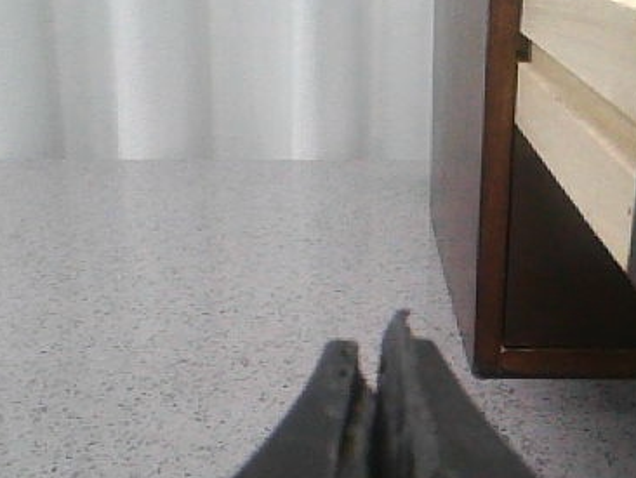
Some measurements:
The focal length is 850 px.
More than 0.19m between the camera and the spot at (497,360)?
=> Yep
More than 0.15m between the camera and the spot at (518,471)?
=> Nope
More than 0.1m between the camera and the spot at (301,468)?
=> Nope
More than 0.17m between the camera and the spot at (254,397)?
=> Yep
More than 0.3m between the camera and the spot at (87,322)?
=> Yep
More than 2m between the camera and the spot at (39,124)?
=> Nope
